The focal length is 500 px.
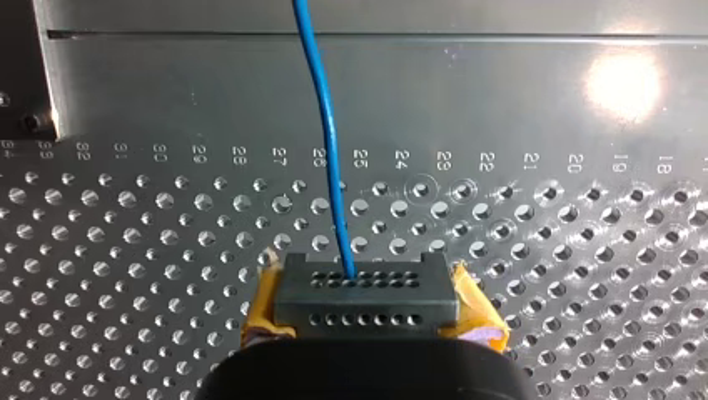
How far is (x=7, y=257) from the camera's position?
0.28 metres

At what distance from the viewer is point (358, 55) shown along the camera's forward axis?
22.9 cm

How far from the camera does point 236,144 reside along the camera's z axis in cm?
24.7

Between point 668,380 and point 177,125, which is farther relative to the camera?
point 668,380

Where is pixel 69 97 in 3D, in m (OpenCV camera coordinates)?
(-0.140, -0.057, 0.247)

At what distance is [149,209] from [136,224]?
0.039 feet

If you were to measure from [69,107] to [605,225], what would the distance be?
0.878 ft

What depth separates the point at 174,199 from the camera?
0.849ft

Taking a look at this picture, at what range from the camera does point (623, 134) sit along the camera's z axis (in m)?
0.23

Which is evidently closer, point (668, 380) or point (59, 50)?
point (59, 50)

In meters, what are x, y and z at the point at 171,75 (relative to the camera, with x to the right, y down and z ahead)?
(-0.088, -0.066, 0.239)

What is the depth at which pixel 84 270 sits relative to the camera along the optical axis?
0.28m

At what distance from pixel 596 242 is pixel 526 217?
0.119 feet

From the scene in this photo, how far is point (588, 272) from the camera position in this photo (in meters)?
0.25

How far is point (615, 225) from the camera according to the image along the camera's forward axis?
0.24m

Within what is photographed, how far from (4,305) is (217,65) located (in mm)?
191

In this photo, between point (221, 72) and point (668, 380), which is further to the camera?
point (668, 380)
